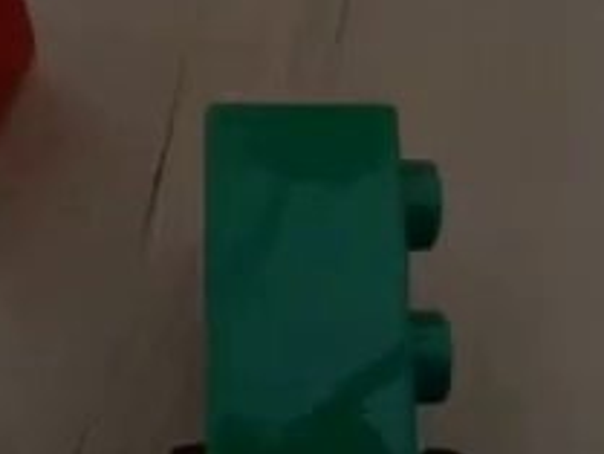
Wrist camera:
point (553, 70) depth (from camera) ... 14.7 centimetres
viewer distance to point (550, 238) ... 13.8 centimetres
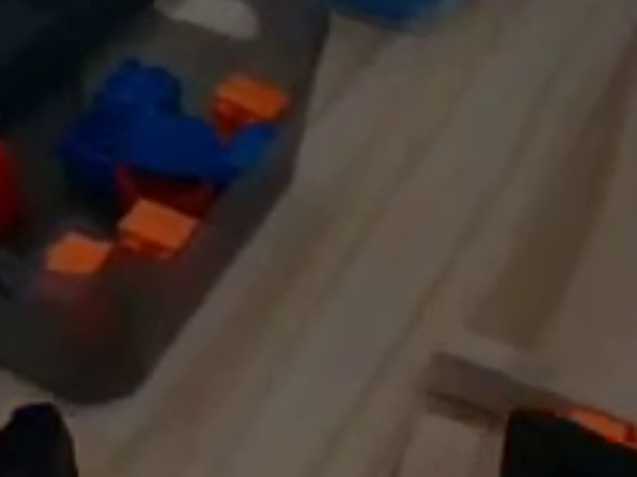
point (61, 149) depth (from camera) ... 46.0 centimetres
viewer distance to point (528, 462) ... 10.1 centimetres
